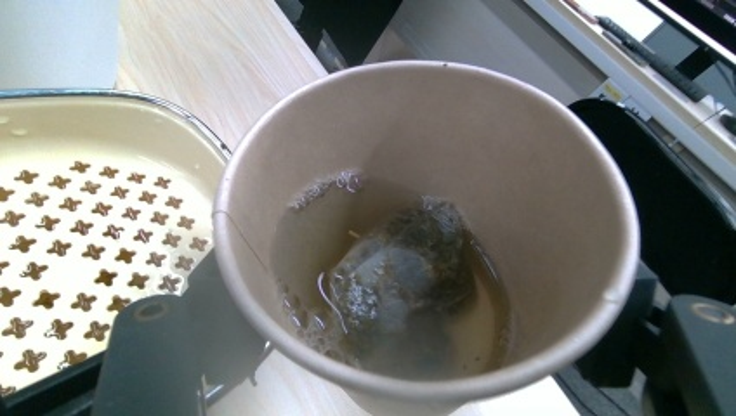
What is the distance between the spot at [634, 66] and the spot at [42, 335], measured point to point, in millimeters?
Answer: 1466
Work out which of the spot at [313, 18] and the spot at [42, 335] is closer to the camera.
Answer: spot at [42, 335]
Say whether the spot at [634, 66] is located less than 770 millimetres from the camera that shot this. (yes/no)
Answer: no
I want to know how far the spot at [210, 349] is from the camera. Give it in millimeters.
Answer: 70
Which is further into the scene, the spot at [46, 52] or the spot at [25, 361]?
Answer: spot at [46, 52]
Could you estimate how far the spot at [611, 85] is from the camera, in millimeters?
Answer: 1208
